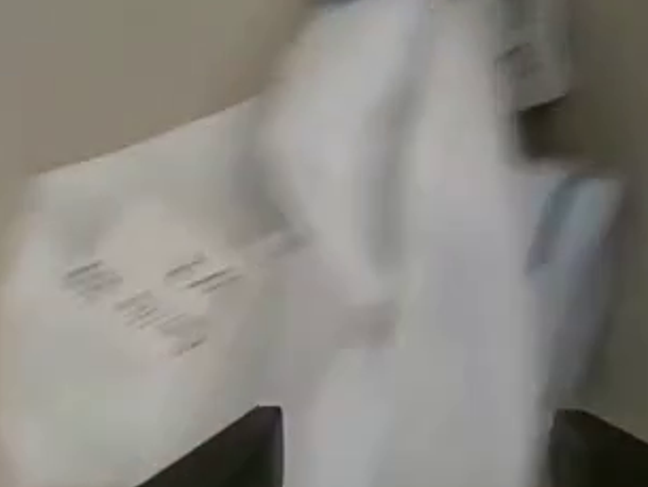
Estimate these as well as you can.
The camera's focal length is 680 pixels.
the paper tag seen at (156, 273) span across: 46 mm
